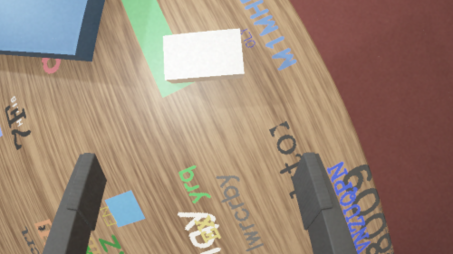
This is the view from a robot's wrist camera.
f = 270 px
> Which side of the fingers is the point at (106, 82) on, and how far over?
Approximately 3.1 in to the left.
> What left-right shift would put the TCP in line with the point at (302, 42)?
3.2 in to the right, approximately.
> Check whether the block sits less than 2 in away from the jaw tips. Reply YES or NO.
NO
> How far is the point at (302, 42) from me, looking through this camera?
Close to 7.8 in.
